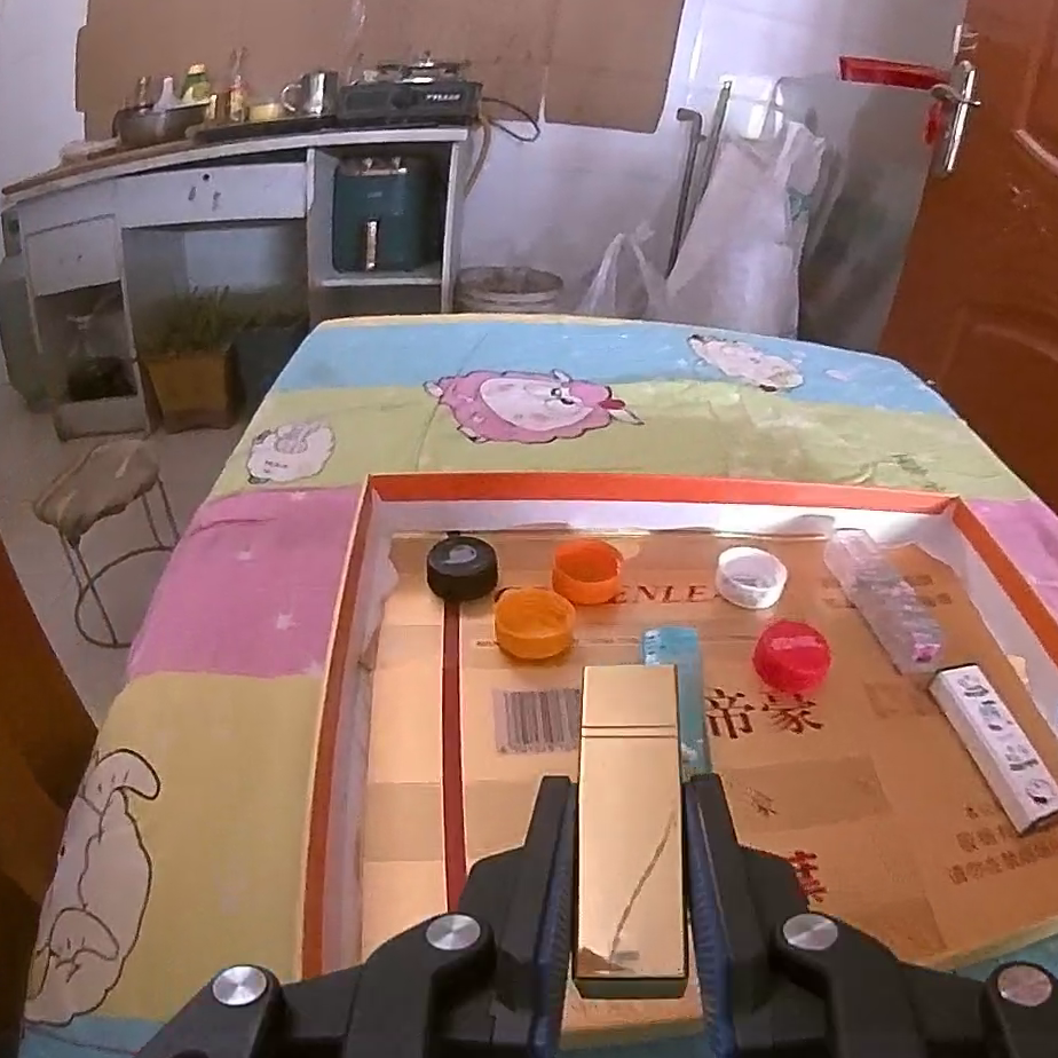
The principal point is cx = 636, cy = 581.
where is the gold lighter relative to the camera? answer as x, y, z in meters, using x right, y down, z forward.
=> [-0.001, 0.039, 0.109]
